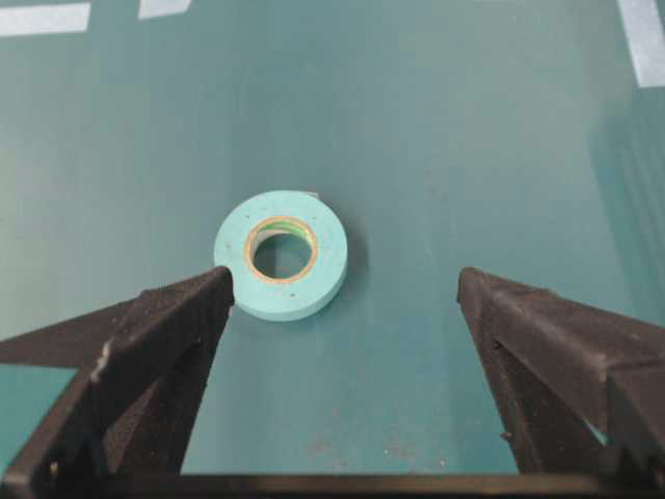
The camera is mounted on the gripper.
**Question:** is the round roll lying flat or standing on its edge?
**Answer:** it's lying flat on its side.

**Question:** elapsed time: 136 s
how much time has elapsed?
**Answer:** 136 seconds

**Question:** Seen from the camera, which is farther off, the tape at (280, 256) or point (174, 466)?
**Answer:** the tape at (280, 256)

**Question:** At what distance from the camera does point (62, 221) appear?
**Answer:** about 28.9 centimeters

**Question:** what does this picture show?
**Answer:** a roll of light teal tape lies on a dark green surface between two dark gripper fingers, with some pale strips near the top edge.

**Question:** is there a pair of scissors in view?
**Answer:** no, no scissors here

